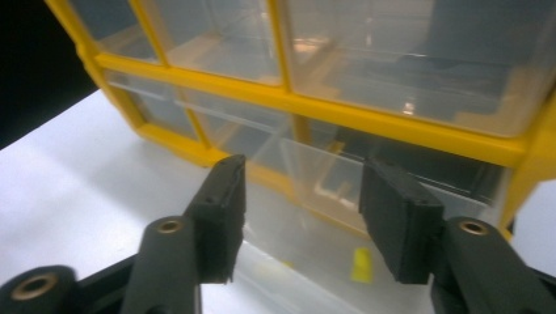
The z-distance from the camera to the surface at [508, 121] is 115 millimeters.
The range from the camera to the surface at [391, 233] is 81 millimeters.
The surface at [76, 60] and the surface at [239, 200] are 563 millimeters apart.
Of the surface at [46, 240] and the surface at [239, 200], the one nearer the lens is the surface at [239, 200].
